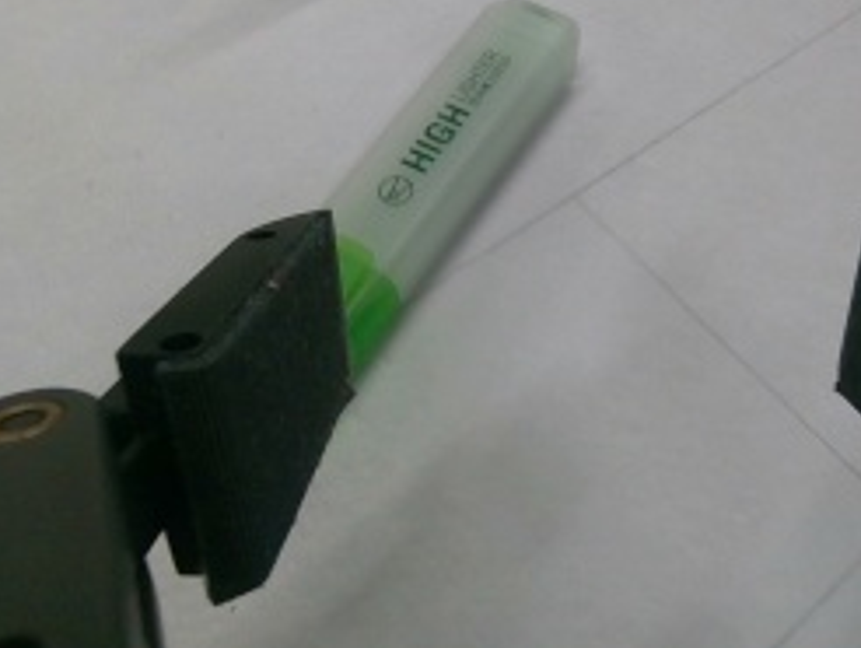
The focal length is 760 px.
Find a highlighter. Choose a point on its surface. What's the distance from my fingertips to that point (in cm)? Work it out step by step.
Where the fingertips would meet: pixel (579, 303), depth ≈ 10.8 cm
Highlighter: pixel (460, 145), depth ≈ 15.7 cm
Ahead = object depth - fingertip depth = 15.7 - 10.8 = 4.9 cm
Right of the fingertips ≈ -2.3 cm
Down from the fingertips ≈ -3.5 cm
Distance = √(ahead² + right² + down²) = √(4.9² + (-2.3)² + (-3.5)²) = 6.4 cm
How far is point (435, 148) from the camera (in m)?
0.156
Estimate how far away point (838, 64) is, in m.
0.189
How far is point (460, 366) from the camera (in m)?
0.149
